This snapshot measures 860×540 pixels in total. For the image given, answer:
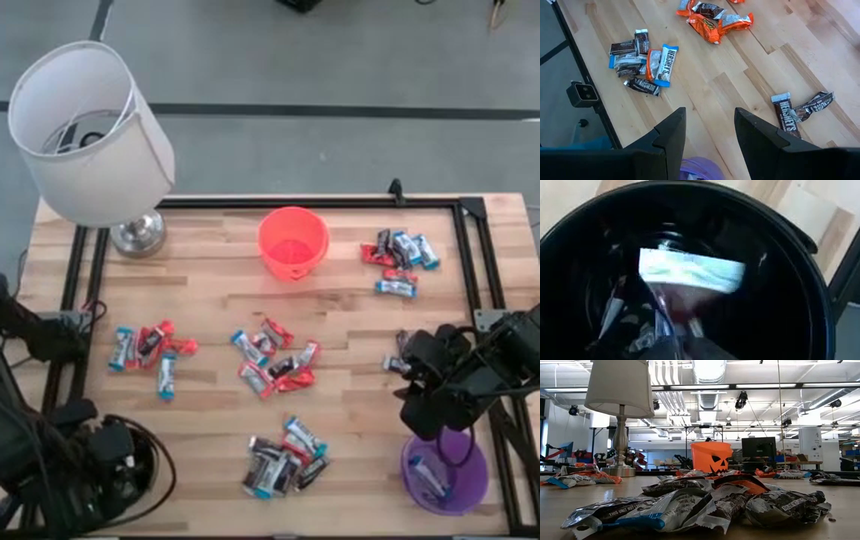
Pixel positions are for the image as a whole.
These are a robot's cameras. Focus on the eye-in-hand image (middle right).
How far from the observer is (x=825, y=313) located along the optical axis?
159mm

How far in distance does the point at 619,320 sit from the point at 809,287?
11.4cm

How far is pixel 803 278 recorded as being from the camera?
0.528ft

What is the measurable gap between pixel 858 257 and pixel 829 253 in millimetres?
22

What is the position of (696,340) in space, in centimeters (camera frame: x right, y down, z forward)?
(-0.1, 2.1, 10.3)

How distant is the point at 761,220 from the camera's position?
155 millimetres

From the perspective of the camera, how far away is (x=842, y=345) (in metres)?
1.175

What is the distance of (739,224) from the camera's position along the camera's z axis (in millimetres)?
170

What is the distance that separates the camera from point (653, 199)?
0.516 feet

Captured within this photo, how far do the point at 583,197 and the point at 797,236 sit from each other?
0.514 feet

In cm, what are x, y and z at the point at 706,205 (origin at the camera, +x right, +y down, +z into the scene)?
(0.2, -2.9, 16.3)

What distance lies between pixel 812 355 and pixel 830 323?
0.019 meters

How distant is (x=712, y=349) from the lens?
9.5 cm

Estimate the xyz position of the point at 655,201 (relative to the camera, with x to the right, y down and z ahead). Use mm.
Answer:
(-21, -31, 162)

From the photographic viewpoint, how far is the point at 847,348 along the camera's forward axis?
3.869 feet

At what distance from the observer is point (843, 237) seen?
0.278 meters
